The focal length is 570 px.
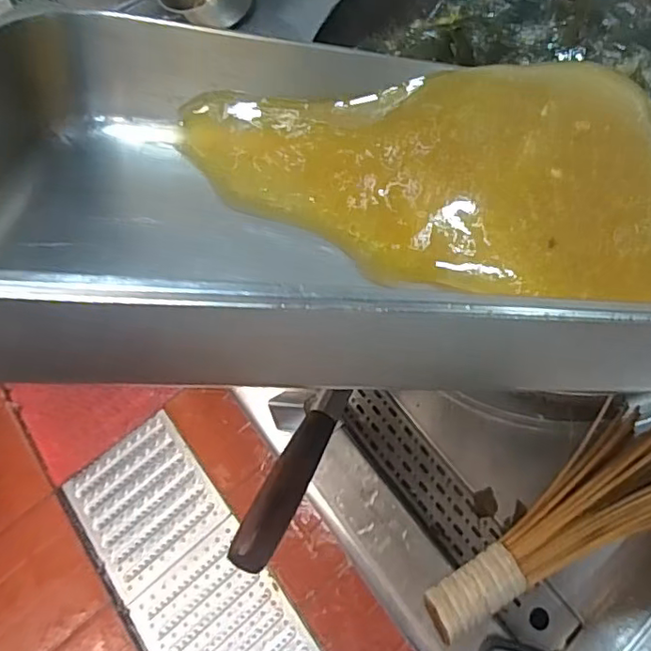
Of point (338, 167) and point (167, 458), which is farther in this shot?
point (167, 458)

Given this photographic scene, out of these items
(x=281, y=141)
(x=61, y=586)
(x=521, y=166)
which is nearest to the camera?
(x=521, y=166)

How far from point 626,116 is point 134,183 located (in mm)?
413

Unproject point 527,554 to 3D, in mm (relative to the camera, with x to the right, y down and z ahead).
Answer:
(199, 214, 558)

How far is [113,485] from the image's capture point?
5.268ft

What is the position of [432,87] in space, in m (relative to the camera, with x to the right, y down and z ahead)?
(0.096, -0.213, 0.469)

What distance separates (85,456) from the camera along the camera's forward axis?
5.429 feet

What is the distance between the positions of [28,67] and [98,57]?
0.154 feet

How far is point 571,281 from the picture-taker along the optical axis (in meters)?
0.394

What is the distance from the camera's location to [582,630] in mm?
602

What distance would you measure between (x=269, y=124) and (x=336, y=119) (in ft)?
0.192

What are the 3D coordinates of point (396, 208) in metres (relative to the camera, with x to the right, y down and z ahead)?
(0.059, -0.097, 0.442)

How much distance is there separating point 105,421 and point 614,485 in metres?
1.372

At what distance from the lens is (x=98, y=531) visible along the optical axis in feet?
5.157

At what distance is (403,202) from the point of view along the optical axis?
1.448ft

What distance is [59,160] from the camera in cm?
47.3

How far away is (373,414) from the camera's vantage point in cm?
73.3

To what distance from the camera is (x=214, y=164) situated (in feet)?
1.596

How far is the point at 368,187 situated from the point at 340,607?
115.2cm

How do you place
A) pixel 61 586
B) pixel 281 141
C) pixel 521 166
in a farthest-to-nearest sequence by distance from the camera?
1. pixel 61 586
2. pixel 281 141
3. pixel 521 166

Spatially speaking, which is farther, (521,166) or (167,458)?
(167,458)

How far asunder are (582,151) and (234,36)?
310 millimetres
